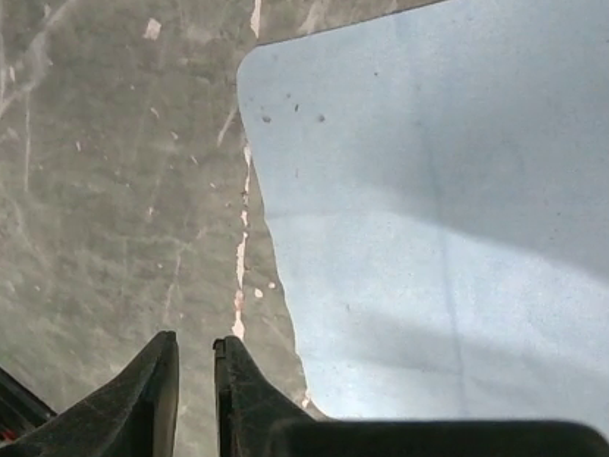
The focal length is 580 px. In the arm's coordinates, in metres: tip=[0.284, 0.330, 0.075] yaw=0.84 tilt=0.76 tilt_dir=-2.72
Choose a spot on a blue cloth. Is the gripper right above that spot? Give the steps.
Blue cloth: pixel (471, 191)
Spot straight below the gripper: (336, 246)
Gap right in the image ≈ 0.036 m
Gap up in the image ≈ 0.031 m
Image right, in the arm's axes = (cos(yaw), sin(yaw)) = (cos(0.84), sin(0.84)) = (0.667, 0.745)
Image up, in the arm's axes = (-sin(yaw), cos(yaw)) = (-0.745, 0.667)
Move = gap right × image right + gap up × image up = 0.036 × (0.667, 0.745) + 0.031 × (-0.745, 0.667) = (0.001, 0.047) m
New position = tip + move = (0.284, 0.330) + (0.001, 0.047) = (0.285, 0.377) m
Length of the move = √(0.001² + 0.047²) = 0.047 m
Lined up (within 0.02 m)? 0.047 ≥ 0.02, so no
